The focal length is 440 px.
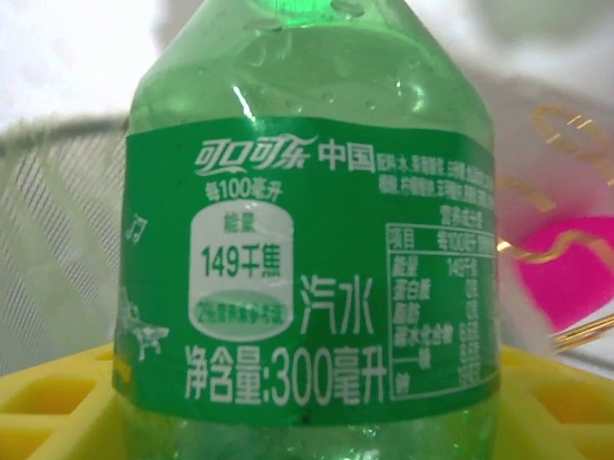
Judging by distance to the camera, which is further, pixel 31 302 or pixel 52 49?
pixel 52 49

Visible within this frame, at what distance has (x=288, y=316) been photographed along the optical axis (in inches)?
2.21

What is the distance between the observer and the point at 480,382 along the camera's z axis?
0.216ft

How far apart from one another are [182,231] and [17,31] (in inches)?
14.38

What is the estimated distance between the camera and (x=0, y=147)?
166 millimetres

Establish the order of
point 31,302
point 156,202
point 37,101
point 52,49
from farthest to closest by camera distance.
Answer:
point 37,101 → point 52,49 → point 31,302 → point 156,202

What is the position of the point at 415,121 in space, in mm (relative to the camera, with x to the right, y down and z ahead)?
(16, -16, 65)

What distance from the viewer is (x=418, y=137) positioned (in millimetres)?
65

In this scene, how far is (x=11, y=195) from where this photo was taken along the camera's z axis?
0.585 feet

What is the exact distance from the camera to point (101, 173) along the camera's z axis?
20.0 centimetres

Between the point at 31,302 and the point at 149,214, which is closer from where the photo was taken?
the point at 149,214

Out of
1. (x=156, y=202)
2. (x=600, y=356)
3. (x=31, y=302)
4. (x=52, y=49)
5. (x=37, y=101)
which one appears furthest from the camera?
(x=600, y=356)

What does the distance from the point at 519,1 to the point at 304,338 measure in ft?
0.905

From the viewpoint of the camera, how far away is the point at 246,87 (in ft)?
0.207

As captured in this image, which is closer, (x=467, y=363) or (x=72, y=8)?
(x=467, y=363)

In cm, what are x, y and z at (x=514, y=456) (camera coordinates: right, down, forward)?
(3.0, 3.3, 6.4)

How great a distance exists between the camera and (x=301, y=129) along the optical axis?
0.060 metres

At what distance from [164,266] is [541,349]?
0.177 meters

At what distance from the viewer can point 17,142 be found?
6.71 inches

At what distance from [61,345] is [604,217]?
1.335 ft

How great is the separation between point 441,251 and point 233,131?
35mm

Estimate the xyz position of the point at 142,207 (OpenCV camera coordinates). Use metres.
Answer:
(-0.025, -0.003, 0.065)

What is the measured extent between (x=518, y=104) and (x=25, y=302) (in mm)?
330
